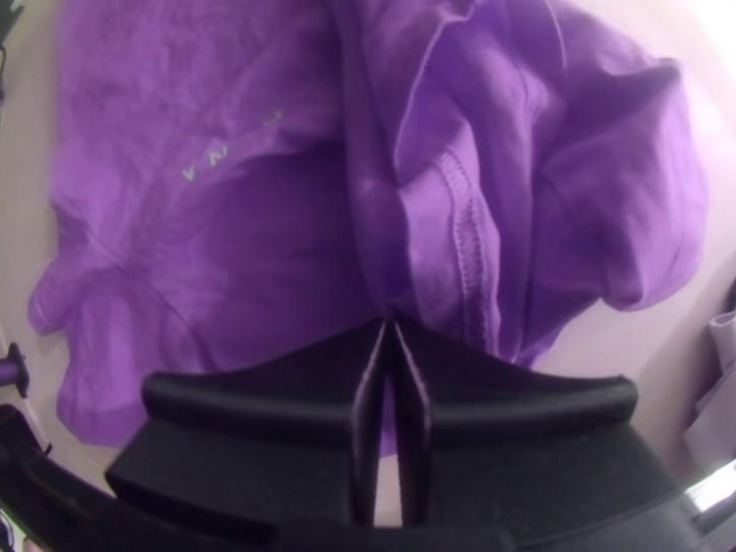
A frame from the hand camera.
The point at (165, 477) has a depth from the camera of 3.3 centimetres.
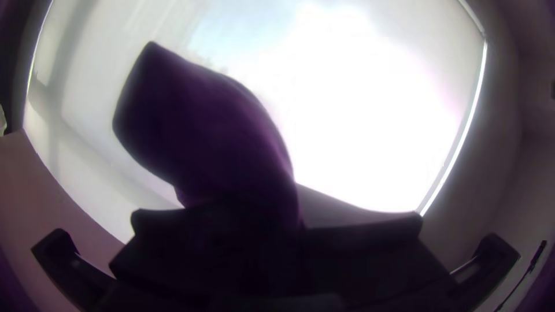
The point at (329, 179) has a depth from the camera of 47.4 centimetres.
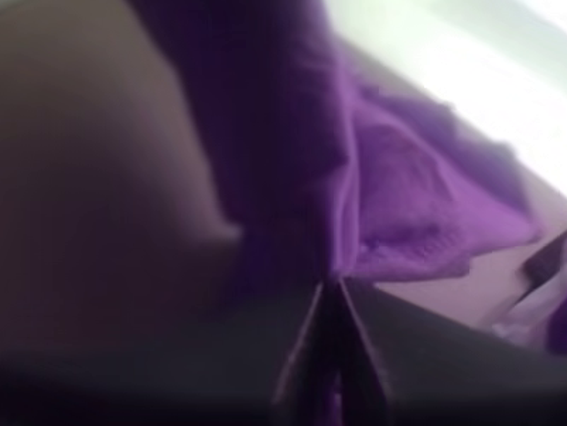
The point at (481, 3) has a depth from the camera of 61.1 centimetres.
